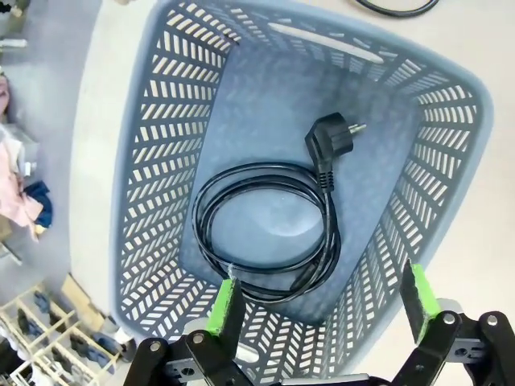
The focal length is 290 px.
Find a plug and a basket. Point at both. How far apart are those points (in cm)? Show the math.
Plug: pixel (330, 141), depth ≈ 23.2 cm
Basket: pixel (235, 78), depth ≈ 27.8 cm
Offset in the image plane ≈ 11.1 cm
Depth offset = 27.8 - 23.2 = 4.6 cm
Straight-line distance = √(offset in the image plane² + depth offset²) = √(11.1² + 4.6²) = 12.0 cm
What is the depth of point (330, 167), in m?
0.252
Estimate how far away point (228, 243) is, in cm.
33.3
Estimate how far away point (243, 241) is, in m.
0.327
